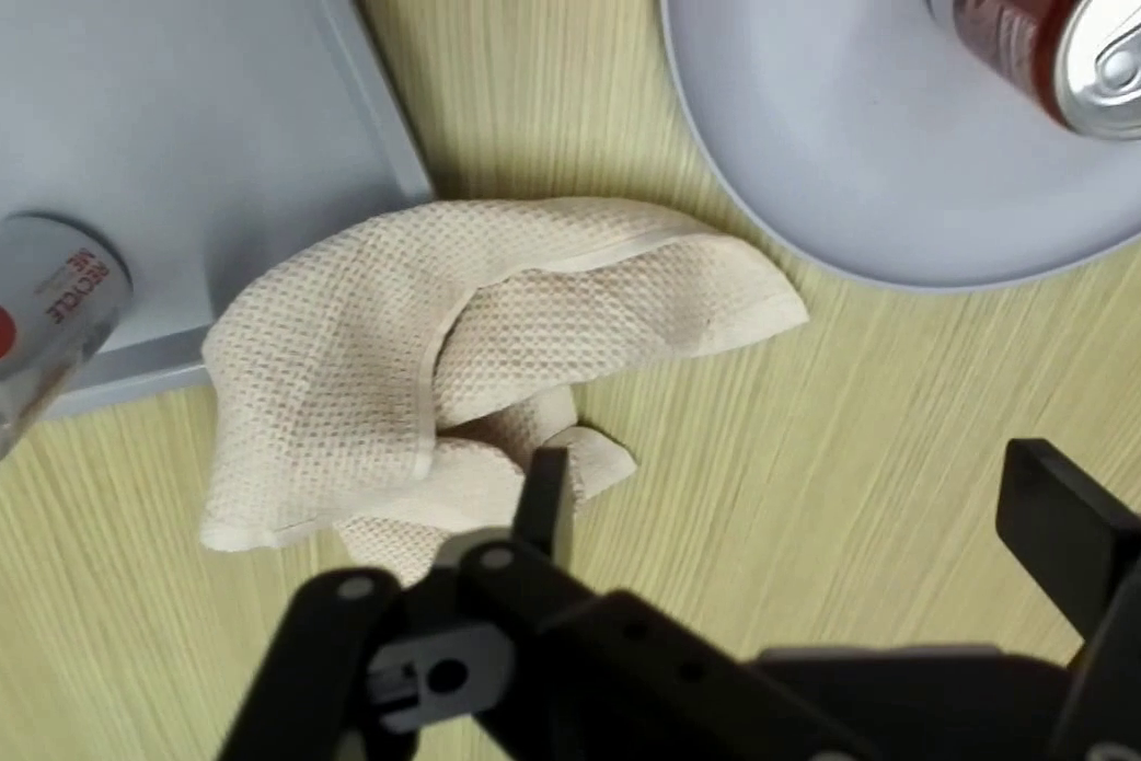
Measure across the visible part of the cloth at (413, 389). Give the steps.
Physical span: about 24.1 cm
Endpoints: (209, 487), (732, 237)
Apparent span = sqrt((732 - 209)^2 + (487 - 237)^2) = 580 px
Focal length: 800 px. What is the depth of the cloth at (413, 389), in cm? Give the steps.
Distance = focal length * physical span / apparent span = 800 * 24.1 / 580 = 33.2 cm
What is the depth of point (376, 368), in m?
0.336
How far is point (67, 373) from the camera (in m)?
0.303
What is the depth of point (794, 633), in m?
0.536
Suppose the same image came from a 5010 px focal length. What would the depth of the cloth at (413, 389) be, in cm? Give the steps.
Distance = focal length * physical span / apparent span = 5010 * 24.1 / 580 = 208.2 cm
